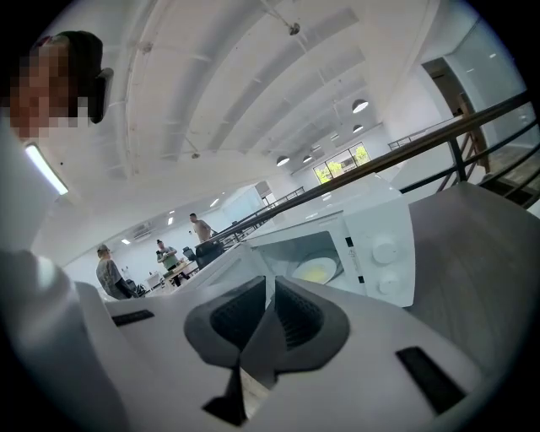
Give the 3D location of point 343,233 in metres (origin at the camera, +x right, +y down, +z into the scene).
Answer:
(0.147, 0.033, 0.228)

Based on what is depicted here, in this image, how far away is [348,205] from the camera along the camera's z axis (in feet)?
0.70

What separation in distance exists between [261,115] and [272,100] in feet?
2.01

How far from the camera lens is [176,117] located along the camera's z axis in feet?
6.97

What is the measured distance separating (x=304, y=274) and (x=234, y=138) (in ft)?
16.53

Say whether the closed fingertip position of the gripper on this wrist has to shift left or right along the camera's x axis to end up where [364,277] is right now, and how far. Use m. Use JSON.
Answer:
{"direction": "right", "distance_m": 0.200}

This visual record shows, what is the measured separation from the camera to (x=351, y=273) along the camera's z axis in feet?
0.82

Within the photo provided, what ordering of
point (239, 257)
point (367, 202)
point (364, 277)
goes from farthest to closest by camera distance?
point (239, 257) → point (364, 277) → point (367, 202)

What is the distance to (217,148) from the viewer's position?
13.762 feet

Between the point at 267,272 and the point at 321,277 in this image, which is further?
the point at 267,272

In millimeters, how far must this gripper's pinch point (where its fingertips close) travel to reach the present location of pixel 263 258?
397

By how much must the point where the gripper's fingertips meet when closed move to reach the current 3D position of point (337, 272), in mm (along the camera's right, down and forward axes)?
(215, 117, 232)

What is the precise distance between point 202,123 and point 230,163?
2.03 metres

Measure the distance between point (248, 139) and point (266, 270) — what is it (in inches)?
209.36

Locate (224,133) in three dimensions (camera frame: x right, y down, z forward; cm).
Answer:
(-147.6, -273.9, 370.7)

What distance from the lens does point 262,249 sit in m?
0.50

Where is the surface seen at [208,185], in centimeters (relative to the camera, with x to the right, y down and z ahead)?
(-200.7, -104.4, 402.9)

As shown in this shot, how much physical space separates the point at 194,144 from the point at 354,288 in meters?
4.69

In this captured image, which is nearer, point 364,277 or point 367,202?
point 367,202

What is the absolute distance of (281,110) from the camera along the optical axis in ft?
12.21

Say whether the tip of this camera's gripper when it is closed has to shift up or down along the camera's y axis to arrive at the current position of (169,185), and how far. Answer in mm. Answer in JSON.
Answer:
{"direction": "up", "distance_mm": 959}

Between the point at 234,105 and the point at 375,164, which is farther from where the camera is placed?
the point at 234,105

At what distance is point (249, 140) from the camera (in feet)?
15.38

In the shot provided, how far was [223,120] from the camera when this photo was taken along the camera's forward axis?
3.18 m

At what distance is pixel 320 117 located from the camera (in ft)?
14.99

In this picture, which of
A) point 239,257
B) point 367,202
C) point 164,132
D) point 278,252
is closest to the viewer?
point 367,202

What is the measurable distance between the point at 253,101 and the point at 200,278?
4.16 metres
